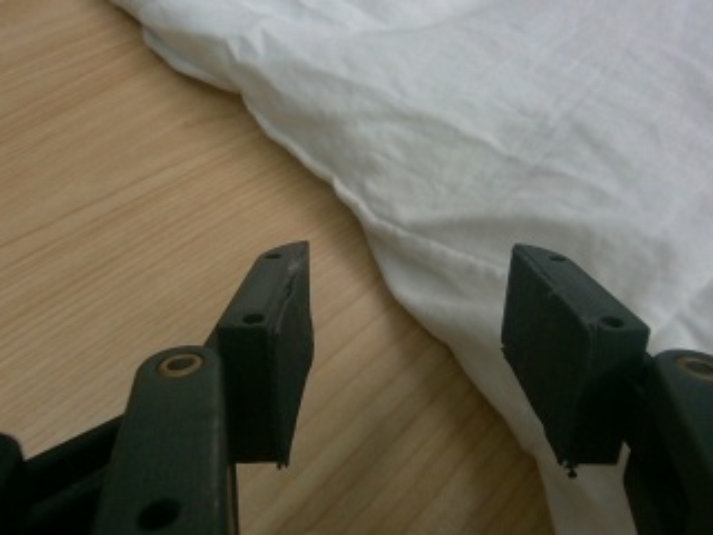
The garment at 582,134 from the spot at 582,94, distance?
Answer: 2.5 centimeters
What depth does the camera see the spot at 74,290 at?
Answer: 14.9 centimeters
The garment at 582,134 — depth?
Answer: 18.2 centimeters
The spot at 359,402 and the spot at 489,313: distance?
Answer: 4.4 centimeters
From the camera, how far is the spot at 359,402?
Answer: 13.7 centimeters
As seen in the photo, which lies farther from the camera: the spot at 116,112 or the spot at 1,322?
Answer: the spot at 116,112
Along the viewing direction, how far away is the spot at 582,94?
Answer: 19.5 centimeters
